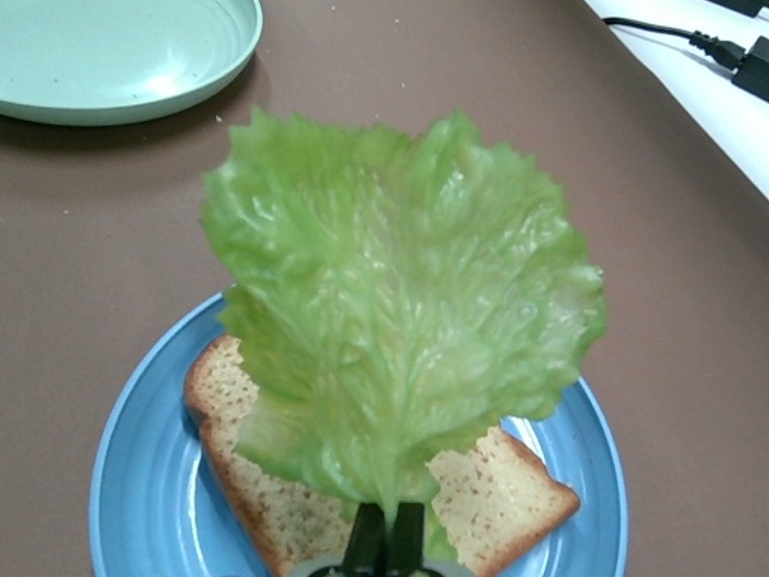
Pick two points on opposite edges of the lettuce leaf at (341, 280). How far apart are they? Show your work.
Physical span ≈ 10.2 cm
Opposite edges: (203, 209), (561, 395)
Span in the image = √((561 − 203)² + (395 − 209)²) = 403 px
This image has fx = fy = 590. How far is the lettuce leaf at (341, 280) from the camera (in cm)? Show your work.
Depth = focal length × physical span / span in the image = 590 × 10.2 / 403 = 14.9 cm
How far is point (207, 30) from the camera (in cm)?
35.4
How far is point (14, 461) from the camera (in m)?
0.213
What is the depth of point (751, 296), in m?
0.356
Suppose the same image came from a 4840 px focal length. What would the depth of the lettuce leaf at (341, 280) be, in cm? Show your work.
Depth = focal length × physical span / span in the image = 4840 × 10.2 / 403 = 122.5 cm
